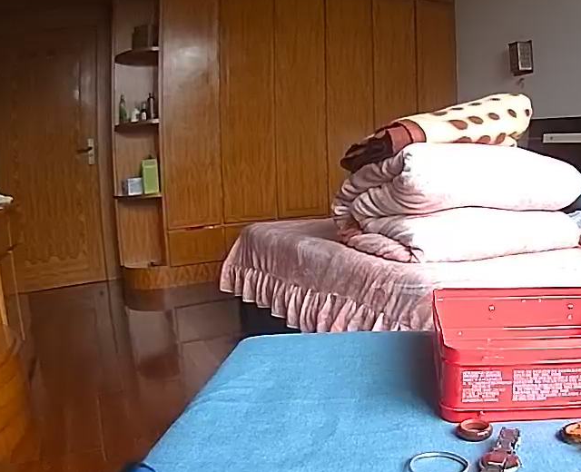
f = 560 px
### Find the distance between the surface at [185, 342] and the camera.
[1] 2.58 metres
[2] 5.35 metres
[1] 2.58 metres

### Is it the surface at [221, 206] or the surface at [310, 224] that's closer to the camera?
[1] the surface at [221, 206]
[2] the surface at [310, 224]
[2] the surface at [310, 224]

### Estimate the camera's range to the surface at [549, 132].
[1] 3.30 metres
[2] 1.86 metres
[1] 3.30 metres

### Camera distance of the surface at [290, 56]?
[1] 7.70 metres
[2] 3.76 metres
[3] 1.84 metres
[2] 3.76 metres

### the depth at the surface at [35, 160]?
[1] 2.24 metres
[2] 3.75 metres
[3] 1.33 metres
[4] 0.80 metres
[2] 3.75 metres

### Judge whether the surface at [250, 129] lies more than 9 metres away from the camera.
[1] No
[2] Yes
[1] No

